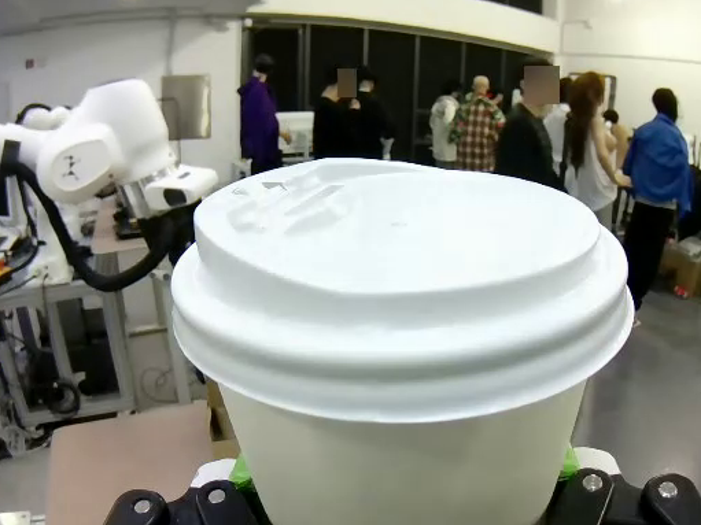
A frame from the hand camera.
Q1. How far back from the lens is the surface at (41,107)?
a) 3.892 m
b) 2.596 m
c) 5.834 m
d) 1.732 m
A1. d)

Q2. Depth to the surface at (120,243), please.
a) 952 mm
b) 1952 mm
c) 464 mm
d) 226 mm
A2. b)

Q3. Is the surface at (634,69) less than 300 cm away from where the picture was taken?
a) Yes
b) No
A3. b)

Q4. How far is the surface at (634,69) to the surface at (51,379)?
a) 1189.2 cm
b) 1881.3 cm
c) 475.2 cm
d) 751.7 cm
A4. d)

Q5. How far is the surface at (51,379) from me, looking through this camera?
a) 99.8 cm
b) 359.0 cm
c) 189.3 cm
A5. c)

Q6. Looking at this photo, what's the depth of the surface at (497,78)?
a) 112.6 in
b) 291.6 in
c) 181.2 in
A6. b)

